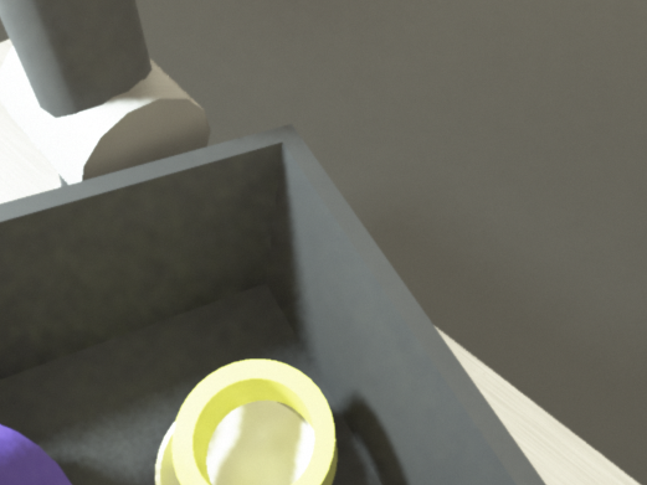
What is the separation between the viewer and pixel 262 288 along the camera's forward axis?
0.62m

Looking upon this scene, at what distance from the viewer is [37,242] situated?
0.46m

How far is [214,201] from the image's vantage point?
510 mm

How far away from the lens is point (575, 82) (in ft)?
6.93

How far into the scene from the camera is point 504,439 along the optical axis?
1.257 ft

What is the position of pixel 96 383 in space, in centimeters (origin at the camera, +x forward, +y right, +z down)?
(55.2, -16.9, 10.5)

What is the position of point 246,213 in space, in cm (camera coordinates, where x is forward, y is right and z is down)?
(53.9, -5.7, -2.1)

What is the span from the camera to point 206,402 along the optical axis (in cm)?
47.3

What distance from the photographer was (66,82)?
44.0 cm

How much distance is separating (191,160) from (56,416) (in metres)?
0.21

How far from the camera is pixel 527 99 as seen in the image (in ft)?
6.67

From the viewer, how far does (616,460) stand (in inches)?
54.85

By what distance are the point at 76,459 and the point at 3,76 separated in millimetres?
270

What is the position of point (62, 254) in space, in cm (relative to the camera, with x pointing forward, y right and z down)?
(47.5, -16.8, 0.8)
